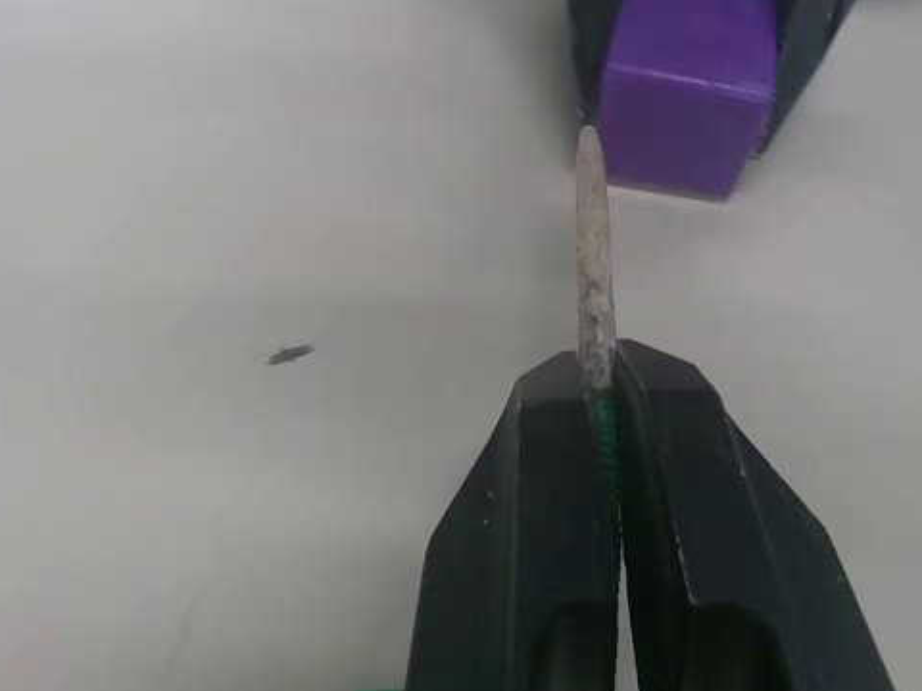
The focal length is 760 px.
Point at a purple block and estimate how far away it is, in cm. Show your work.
Location: (686, 93)
Opposite edges: (603, 71), (770, 105)
Size in the image = √((770 - 603)² + (105 - 71)²) = 170 px
Actual size ≈ 3.0 cm
Distance = focal length × actual size / size in the image = 760 × 3.0 / 170 = 13.4 cm
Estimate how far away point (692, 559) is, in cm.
6.1
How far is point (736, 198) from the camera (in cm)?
15.3
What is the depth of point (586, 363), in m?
0.091
